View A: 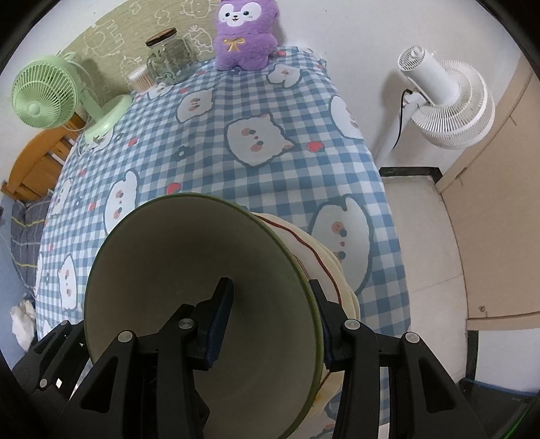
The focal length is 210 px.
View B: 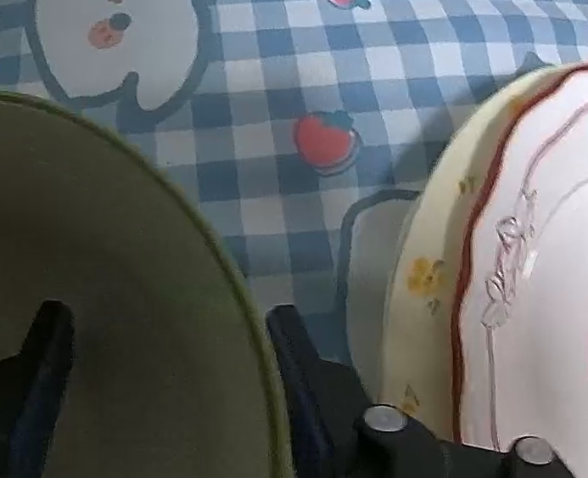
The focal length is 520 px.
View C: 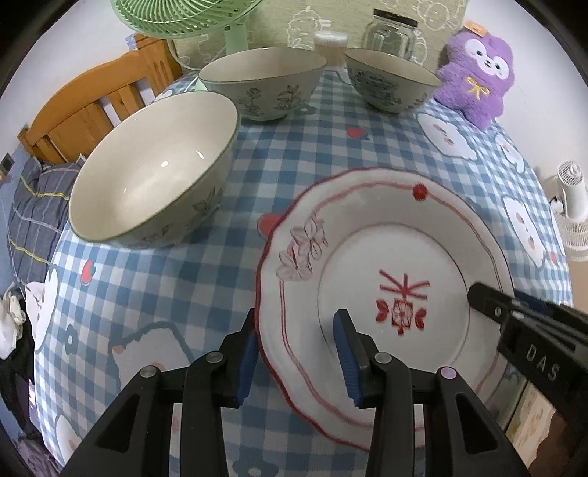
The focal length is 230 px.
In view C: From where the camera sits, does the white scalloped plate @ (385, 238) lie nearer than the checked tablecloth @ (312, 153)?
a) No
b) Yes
b

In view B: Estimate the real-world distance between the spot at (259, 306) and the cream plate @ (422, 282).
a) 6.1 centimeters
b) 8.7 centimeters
a

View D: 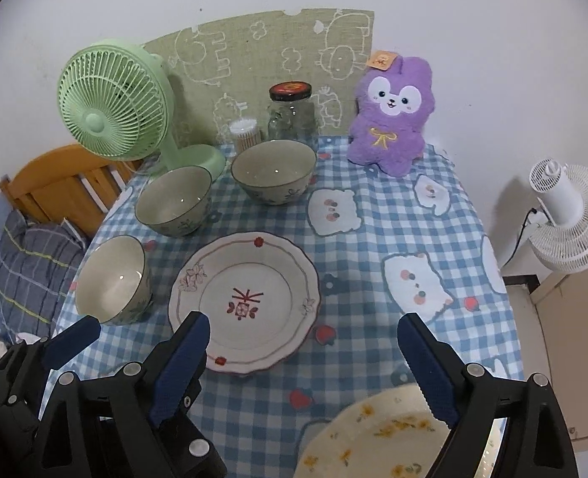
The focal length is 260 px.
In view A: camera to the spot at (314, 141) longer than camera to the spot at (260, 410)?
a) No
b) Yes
b

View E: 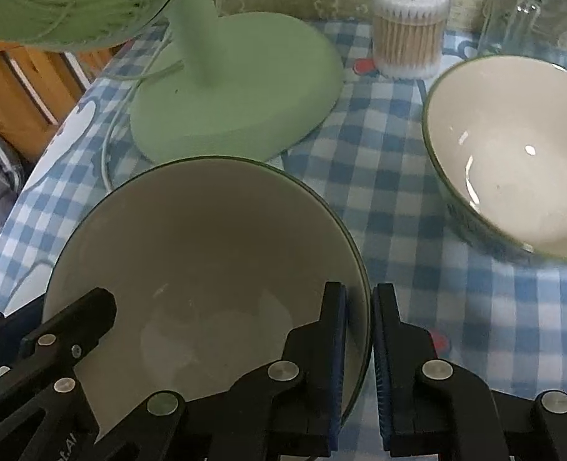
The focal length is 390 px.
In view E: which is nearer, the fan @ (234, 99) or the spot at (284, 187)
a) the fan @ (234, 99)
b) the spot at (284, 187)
b

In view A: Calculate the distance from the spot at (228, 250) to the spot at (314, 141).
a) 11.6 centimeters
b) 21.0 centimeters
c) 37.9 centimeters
b

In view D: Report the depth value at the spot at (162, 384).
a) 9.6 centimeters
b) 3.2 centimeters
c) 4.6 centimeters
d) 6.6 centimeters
d

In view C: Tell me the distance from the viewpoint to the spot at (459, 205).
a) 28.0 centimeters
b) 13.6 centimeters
b

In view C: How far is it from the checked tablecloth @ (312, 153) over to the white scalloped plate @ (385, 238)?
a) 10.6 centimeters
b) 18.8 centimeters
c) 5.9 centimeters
a

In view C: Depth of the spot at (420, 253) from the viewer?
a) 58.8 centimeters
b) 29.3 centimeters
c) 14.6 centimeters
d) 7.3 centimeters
c

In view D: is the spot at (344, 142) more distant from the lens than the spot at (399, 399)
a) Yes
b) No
a

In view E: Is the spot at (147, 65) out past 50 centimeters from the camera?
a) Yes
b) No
b

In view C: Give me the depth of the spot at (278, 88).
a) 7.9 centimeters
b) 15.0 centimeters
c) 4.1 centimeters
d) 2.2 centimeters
b

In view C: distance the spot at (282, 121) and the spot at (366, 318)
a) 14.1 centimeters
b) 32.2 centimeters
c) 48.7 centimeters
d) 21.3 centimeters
d

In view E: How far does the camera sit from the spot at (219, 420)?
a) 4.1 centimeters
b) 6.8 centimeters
b

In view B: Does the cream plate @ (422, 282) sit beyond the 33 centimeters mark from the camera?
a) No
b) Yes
a

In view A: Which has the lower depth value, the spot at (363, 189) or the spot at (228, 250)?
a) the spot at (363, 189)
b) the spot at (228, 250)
b

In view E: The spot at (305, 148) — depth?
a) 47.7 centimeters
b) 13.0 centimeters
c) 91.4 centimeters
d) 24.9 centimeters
d

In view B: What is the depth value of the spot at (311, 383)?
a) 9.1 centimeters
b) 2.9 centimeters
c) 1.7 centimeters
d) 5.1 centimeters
a

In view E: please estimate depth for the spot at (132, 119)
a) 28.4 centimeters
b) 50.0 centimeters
a

